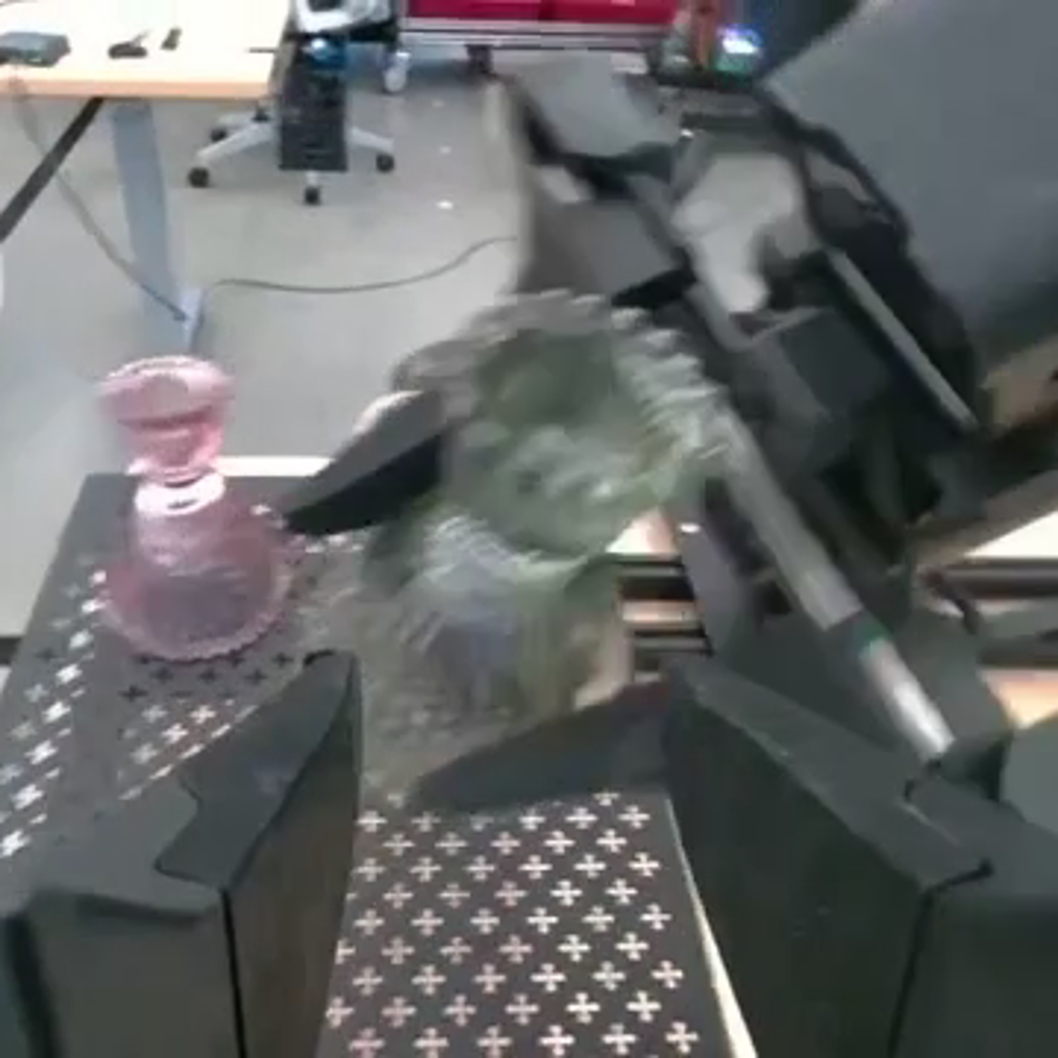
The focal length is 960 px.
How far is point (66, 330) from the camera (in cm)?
236.8
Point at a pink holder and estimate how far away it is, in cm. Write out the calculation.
Position in the image: (183, 545)
Opposite edges: (192, 359), (196, 650)
Size in pixels = √((196 - 192)² + (650 - 359)²) = 291 px
Actual size ≈ 10.0 cm
Depth = focal length · actual size / size in pixels = 960 · 10.0 / 291 = 33.0 cm
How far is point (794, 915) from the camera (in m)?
0.075
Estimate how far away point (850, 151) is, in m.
0.117
